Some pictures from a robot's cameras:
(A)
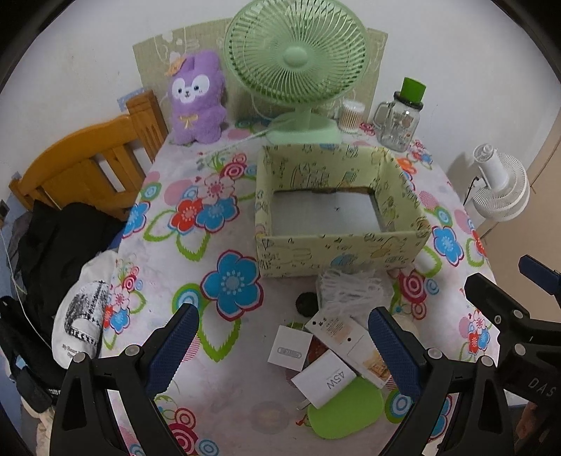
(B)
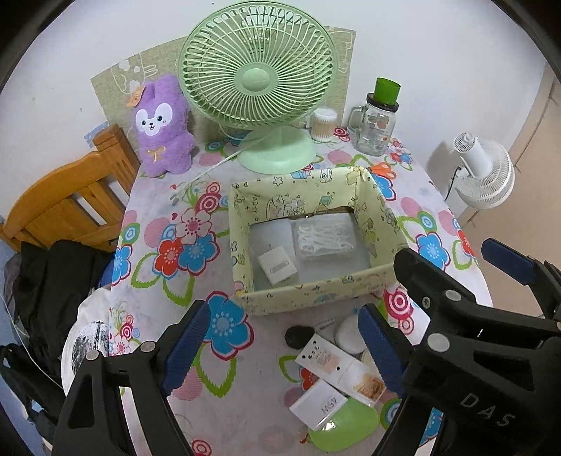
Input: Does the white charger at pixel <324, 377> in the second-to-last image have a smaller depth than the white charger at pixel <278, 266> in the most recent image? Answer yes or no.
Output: Yes
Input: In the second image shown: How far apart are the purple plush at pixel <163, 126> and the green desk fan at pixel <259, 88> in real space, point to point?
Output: 242 mm
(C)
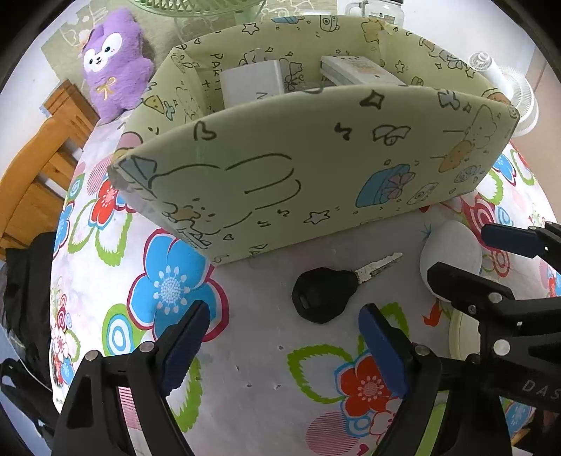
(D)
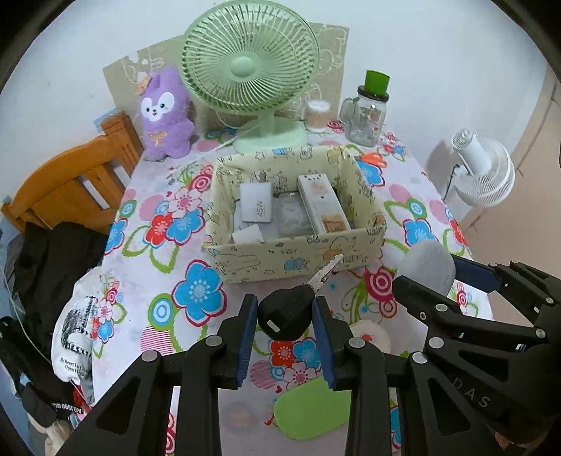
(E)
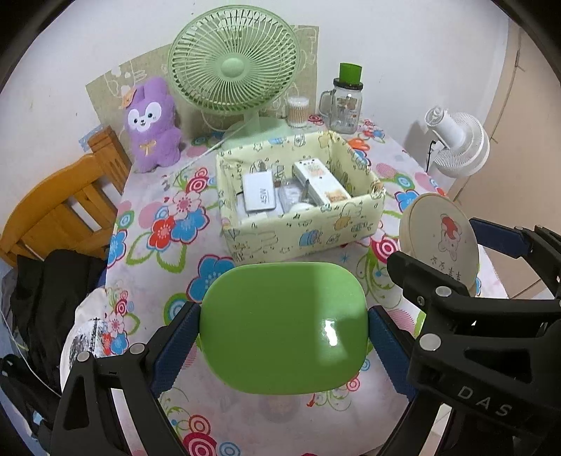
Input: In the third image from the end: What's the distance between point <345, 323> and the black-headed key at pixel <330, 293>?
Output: 21 mm
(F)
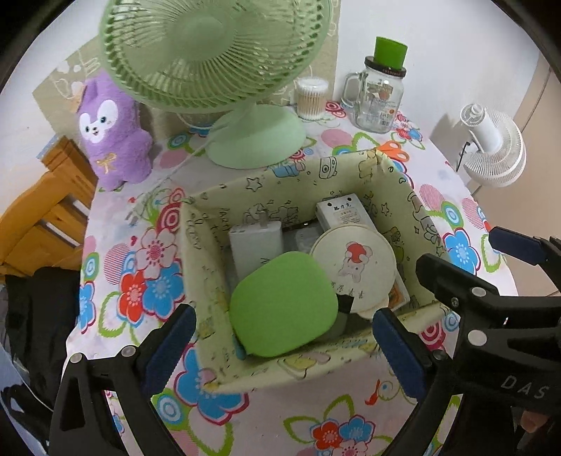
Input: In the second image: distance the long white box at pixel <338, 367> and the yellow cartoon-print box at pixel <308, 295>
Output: 105 mm
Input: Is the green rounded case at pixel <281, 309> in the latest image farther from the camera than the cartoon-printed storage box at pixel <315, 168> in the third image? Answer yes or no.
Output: Yes
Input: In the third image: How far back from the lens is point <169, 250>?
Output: 143 mm
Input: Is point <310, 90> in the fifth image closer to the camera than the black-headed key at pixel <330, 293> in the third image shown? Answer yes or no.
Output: No
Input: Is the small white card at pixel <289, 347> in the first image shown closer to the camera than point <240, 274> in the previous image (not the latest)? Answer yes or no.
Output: No
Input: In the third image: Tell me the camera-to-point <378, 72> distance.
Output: 115 mm
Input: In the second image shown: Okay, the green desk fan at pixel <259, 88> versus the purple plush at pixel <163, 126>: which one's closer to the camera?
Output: The green desk fan
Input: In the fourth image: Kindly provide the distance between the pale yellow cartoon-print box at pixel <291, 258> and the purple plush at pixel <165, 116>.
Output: 415 mm
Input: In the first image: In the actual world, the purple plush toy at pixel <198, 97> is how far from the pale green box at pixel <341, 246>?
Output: 412 mm
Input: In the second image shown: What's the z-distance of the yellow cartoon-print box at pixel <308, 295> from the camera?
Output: 218 mm
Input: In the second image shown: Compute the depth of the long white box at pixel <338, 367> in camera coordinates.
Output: 226 mm
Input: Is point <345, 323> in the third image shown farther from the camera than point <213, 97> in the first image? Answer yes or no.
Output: No
